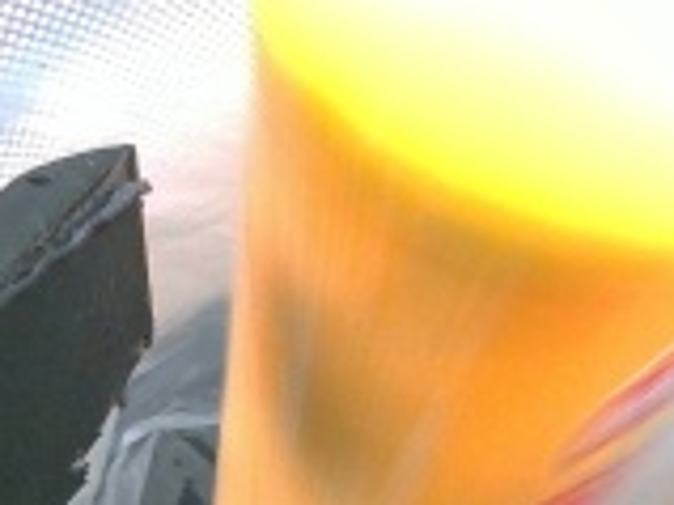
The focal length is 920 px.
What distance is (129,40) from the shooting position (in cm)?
22.0

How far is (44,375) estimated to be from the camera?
0.079 meters

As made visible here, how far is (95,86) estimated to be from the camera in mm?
224

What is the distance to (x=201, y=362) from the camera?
0.359 meters

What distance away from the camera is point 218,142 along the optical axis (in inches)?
9.97

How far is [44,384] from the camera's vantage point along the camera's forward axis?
79mm

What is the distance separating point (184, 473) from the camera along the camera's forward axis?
367 millimetres
